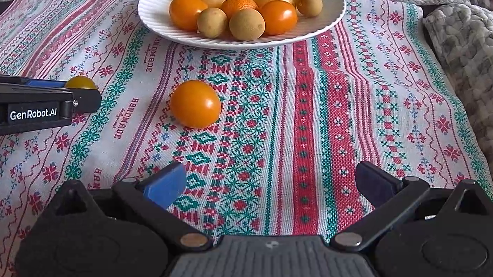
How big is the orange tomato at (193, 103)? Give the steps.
True span ≈ 3.6 cm
Opposite edges: (181, 83), (208, 126)
Span in the image = √((208 - 181)² + (126 - 83)²) = 51 px
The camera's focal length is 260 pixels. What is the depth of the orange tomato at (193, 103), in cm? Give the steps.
Depth = focal length × true span / span in the image = 260 × 3.6 / 51 = 18.4 cm
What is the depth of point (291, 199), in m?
0.148
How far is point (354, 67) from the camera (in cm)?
23.7
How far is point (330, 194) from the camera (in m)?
0.152
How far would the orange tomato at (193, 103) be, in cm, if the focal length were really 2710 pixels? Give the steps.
Depth = focal length × true span / span in the image = 2710 × 3.6 / 51 = 191.3 cm
